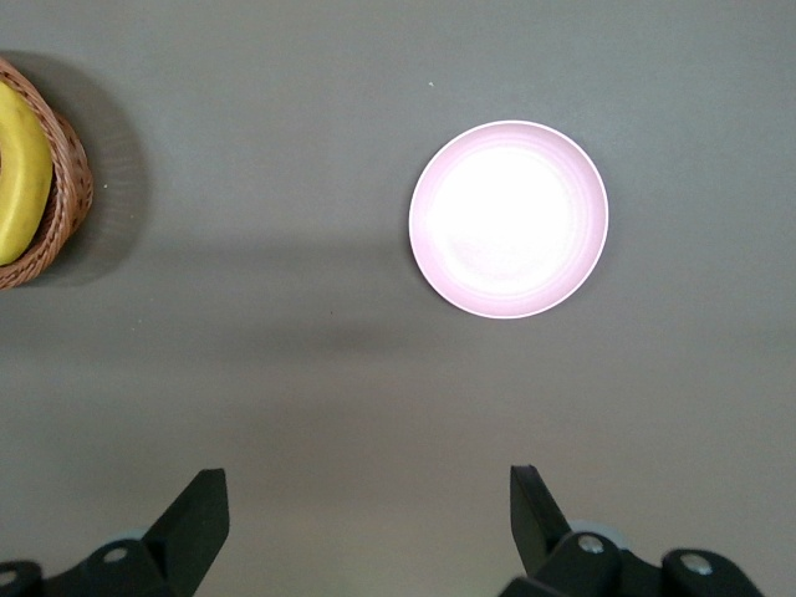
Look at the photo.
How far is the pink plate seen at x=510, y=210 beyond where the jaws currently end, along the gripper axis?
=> 344 millimetres
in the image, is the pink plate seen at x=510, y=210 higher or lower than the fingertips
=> Higher
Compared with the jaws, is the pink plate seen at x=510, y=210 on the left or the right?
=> Right
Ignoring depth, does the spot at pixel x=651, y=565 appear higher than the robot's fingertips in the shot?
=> No
